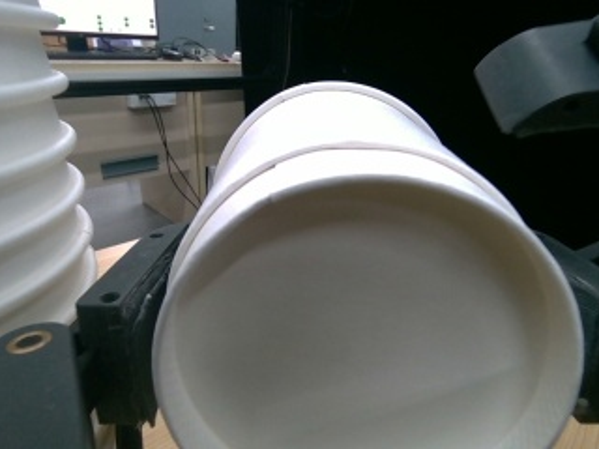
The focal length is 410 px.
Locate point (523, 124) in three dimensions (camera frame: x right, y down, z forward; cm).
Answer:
(4.2, -1.9, 7.6)

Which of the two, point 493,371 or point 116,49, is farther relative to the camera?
point 116,49

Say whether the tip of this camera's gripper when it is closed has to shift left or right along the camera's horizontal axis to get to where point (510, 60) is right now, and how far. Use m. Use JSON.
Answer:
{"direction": "right", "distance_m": 0.033}

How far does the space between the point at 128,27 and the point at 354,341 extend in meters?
1.90

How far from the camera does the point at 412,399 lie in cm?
6.8

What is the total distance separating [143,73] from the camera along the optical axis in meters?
1.22

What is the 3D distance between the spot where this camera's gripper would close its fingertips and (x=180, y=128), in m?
1.54

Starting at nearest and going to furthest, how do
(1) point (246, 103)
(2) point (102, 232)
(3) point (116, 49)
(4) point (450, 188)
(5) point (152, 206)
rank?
(4) point (450, 188) → (1) point (246, 103) → (3) point (116, 49) → (2) point (102, 232) → (5) point (152, 206)

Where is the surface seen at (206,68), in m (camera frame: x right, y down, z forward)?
(-0.307, -0.518, 1.344)

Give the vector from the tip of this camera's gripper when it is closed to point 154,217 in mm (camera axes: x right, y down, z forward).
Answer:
(-713, -39, 1857)

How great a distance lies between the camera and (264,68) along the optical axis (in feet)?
4.20

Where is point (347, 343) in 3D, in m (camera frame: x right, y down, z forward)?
(0.008, 0.019, 0.066)

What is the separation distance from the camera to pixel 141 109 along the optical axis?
4.655 feet

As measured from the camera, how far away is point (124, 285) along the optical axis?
7.2 centimetres

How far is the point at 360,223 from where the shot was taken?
2.42 inches

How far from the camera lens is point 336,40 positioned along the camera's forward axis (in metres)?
0.94

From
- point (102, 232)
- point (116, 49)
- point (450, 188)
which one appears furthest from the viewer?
point (102, 232)

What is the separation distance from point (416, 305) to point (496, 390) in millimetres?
21

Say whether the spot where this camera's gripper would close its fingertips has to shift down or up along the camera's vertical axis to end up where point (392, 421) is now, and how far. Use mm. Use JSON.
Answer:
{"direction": "down", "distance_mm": 26}

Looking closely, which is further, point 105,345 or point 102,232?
point 102,232

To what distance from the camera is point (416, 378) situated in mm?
67

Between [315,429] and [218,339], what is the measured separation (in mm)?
24

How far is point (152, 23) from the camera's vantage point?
168.4 cm

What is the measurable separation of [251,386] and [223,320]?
0.042 feet

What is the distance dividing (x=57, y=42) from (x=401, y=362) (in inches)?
73.55

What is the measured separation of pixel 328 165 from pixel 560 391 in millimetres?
52

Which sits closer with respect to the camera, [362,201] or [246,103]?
[362,201]
